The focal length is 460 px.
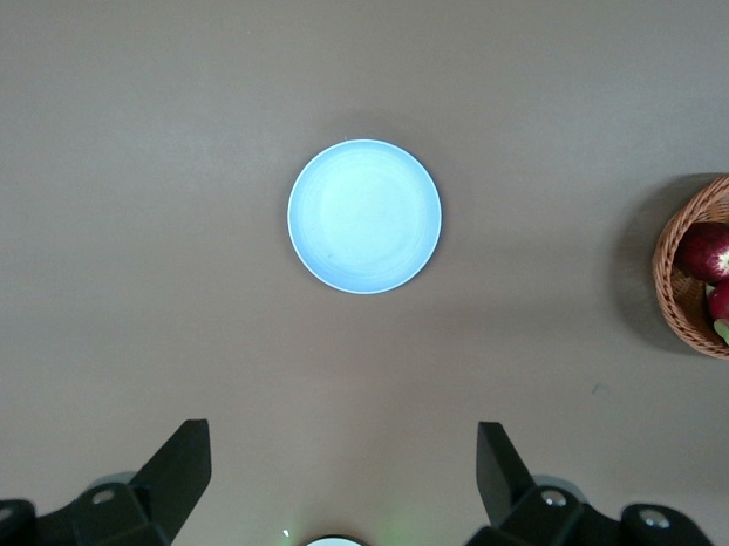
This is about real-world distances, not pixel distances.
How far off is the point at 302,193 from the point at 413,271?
0.577 feet

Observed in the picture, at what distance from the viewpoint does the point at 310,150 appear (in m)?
0.598

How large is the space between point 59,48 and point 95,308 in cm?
34.4

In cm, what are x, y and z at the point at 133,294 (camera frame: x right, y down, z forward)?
(-32.6, 3.1, 64.2)

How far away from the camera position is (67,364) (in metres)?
0.665

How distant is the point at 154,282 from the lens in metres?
0.638

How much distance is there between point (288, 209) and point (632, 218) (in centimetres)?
45.8

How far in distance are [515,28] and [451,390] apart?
0.489 m

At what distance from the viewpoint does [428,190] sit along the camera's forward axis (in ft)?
1.911

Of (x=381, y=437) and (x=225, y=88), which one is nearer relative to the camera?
(x=225, y=88)

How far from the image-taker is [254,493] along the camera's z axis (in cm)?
69.7

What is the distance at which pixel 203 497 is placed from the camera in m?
0.702

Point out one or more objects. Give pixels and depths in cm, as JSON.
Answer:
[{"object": "apple", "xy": [710, 247], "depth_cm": 52.2}, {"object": "blue plate", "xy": [362, 216], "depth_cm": 60.6}]

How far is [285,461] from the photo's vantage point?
684 mm

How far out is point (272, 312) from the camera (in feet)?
2.101

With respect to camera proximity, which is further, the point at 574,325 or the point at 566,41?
the point at 574,325

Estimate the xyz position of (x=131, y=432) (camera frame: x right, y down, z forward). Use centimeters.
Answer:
(-35.1, 24.1, 68.3)
